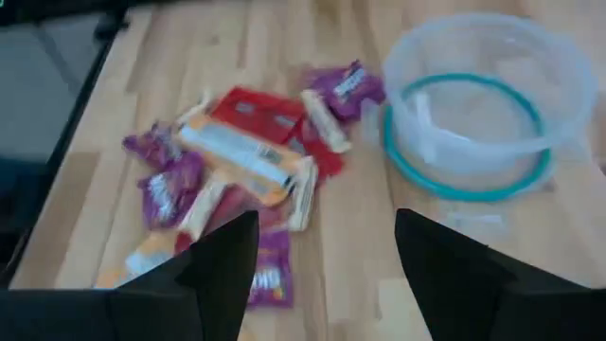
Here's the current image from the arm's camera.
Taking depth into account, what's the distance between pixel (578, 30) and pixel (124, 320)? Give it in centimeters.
52.4 cm
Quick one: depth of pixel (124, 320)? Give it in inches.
1.5 in
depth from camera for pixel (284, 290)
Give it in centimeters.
26.1 cm
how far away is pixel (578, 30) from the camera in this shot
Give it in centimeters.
37.0 cm
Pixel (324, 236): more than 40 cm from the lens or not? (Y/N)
N
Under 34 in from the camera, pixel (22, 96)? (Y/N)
Y
